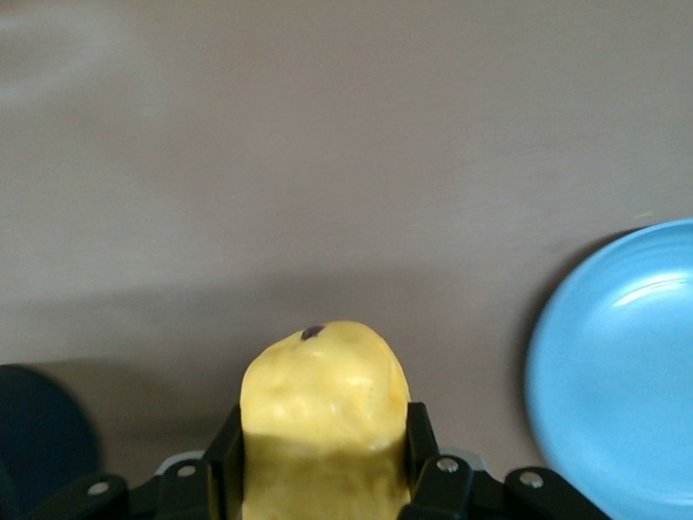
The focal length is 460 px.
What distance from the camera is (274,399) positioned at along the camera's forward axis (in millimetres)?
129

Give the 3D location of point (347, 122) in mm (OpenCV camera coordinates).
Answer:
(1, -96, 317)

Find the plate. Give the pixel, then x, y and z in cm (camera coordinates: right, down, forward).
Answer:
(638, 376), at (18.4, 7.3, 27.9)

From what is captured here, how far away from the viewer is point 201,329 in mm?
336

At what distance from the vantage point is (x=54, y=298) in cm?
35.6

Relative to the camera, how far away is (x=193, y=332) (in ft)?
1.105

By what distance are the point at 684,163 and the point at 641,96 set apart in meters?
0.051

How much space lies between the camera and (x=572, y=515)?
9.2 centimetres

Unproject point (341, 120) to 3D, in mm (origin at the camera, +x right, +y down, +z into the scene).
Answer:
(-4, -98, 318)

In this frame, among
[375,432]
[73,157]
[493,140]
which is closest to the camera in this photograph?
[375,432]

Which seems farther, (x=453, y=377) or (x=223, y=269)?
(x=223, y=269)

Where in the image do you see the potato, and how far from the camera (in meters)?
[323, 429], 0.124 meters

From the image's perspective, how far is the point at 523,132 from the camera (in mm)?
298

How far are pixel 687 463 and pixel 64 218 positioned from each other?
1.524 feet

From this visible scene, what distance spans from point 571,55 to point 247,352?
0.300m

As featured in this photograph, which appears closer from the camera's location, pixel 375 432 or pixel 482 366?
pixel 375 432

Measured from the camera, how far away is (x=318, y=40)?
0.320 meters

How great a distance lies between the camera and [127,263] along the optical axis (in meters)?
0.345

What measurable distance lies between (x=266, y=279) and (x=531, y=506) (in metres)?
0.255
